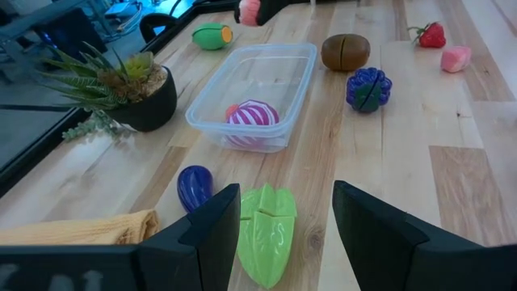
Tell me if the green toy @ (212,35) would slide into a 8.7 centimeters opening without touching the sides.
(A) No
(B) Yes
B
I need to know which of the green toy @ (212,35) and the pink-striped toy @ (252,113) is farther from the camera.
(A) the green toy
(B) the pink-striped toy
A
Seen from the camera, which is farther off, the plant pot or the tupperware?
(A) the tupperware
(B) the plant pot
A
